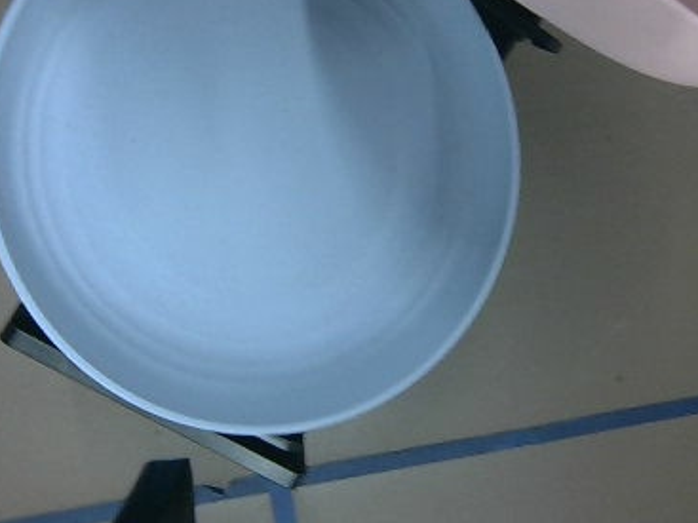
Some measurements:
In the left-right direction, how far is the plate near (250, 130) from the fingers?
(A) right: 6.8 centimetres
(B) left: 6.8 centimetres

(B) left: 6.8 centimetres

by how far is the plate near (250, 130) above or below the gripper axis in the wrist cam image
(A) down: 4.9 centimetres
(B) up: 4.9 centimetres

(B) up: 4.9 centimetres

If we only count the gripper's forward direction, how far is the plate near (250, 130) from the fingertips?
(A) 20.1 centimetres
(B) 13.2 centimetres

(A) 20.1 centimetres

